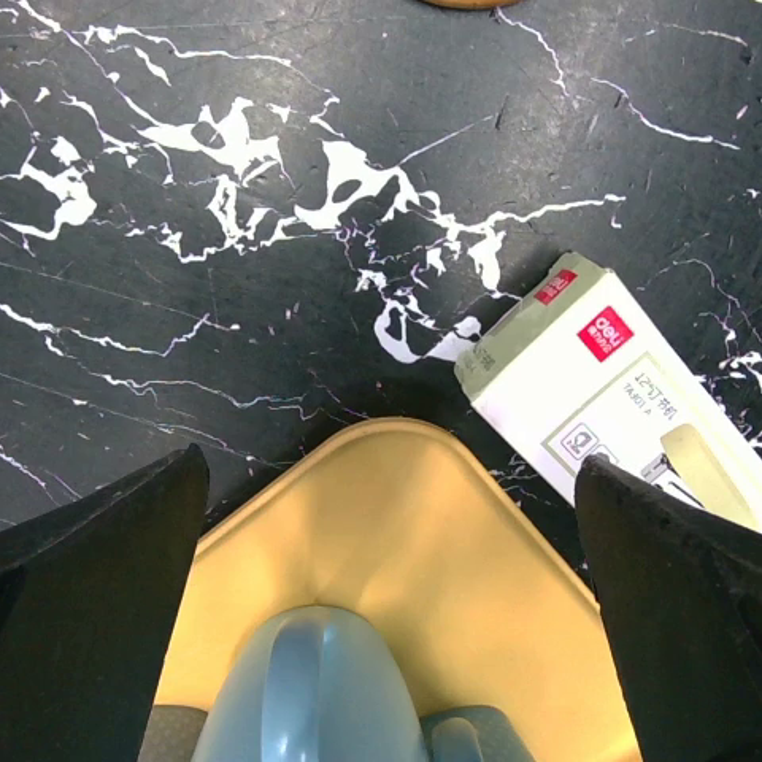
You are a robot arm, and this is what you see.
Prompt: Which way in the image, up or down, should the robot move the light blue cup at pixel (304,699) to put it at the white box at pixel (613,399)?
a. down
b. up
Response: b. up

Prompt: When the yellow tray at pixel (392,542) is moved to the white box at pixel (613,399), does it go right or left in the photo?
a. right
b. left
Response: a. right

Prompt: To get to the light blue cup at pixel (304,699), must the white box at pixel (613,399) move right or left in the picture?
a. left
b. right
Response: a. left

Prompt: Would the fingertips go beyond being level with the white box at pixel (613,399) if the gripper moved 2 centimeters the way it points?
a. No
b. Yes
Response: a. No

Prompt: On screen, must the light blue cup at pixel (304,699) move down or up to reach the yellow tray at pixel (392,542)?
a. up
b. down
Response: a. up

